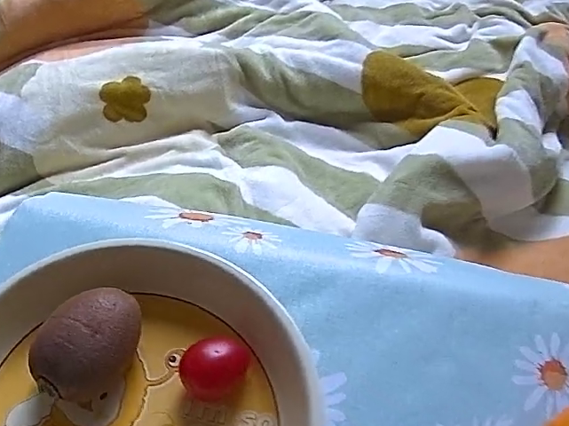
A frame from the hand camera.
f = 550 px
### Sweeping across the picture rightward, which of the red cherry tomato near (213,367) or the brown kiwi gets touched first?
The brown kiwi.

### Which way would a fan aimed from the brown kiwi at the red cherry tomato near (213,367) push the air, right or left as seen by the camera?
Right.

